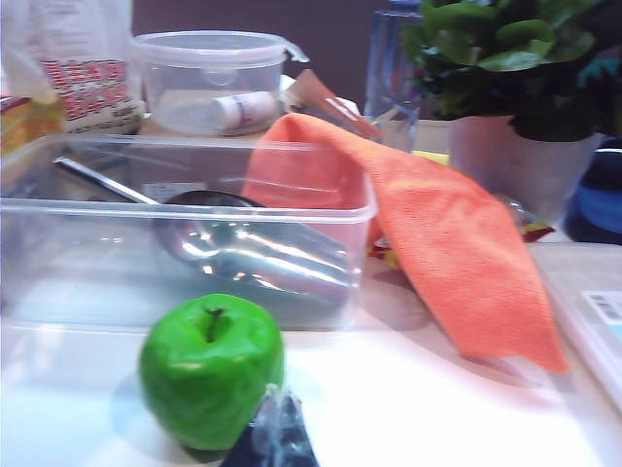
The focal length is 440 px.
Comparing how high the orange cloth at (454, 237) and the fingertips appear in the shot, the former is higher.
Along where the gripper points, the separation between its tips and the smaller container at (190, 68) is 37.2 centimeters.
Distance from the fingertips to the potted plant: 30.5 centimeters.
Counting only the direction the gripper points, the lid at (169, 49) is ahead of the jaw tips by 37.5 centimeters.
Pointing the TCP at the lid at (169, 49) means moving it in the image up.
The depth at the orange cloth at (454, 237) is 31.7 centimeters.
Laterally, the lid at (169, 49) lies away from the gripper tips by 13.5 centimeters to the left.
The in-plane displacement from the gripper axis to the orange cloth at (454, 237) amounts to 10.3 centimeters to the right and 8.7 centimeters down.
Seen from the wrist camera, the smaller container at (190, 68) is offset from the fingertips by 11.7 centimeters to the left.
